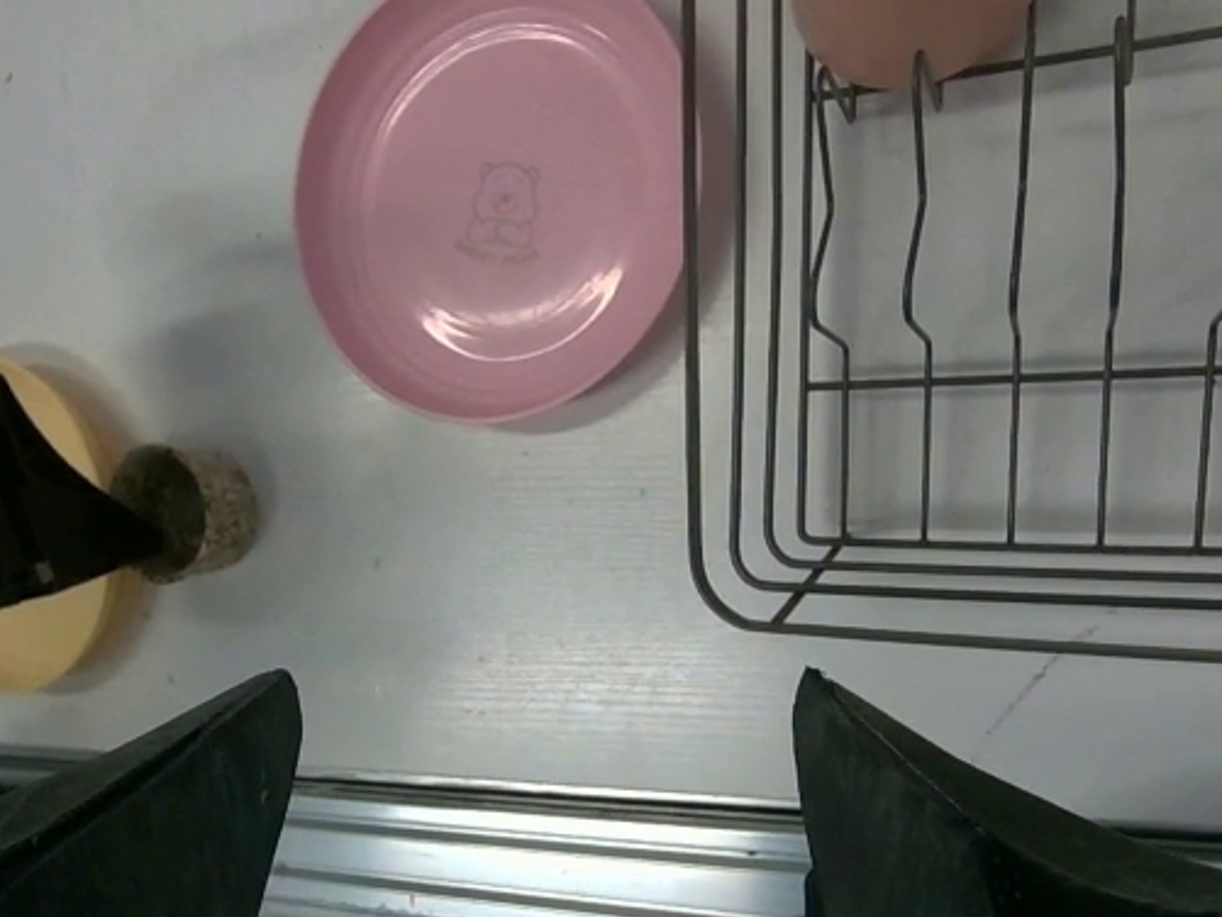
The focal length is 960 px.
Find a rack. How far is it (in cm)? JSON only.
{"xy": [954, 554], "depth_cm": 38.2}
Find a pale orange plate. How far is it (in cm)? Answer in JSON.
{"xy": [23, 647], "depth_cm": 57.7}
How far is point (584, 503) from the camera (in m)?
0.440
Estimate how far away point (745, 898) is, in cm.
43.2
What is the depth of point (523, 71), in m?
0.426
